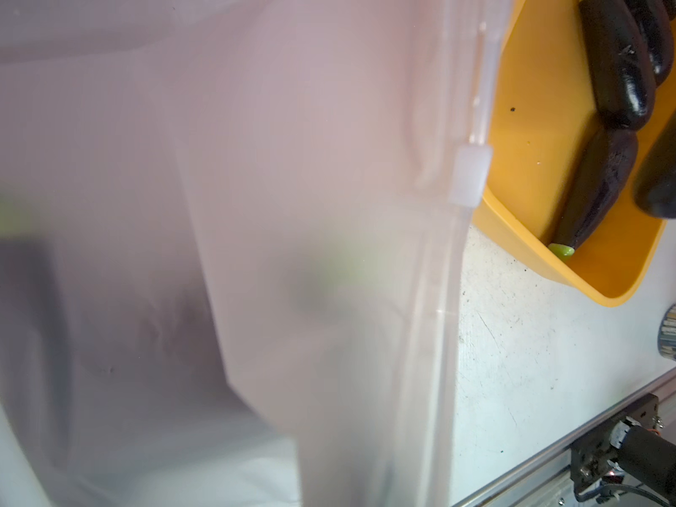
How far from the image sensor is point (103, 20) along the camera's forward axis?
146 millimetres

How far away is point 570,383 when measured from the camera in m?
0.348

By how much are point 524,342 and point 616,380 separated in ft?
0.715

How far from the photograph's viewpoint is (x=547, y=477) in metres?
0.356

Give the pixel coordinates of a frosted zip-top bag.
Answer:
(296,175)

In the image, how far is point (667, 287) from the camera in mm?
403

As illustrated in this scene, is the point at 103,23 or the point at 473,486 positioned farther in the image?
the point at 473,486

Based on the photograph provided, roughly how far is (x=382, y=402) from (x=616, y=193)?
0.960ft

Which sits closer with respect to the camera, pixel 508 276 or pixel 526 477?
pixel 508 276

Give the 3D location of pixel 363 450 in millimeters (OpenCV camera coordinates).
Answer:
(23, 158, 245)

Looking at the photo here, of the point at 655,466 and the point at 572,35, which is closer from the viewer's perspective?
the point at 572,35

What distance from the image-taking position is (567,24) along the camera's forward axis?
0.262 meters

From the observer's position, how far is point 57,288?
150 millimetres

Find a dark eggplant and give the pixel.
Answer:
(11, 306)

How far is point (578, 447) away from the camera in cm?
36.2

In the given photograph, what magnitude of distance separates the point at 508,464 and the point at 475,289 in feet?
0.714

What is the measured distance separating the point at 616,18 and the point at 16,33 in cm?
43.6

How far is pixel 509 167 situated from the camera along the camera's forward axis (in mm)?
260

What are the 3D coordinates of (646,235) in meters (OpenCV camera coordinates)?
(0.286, -0.015, 0.247)
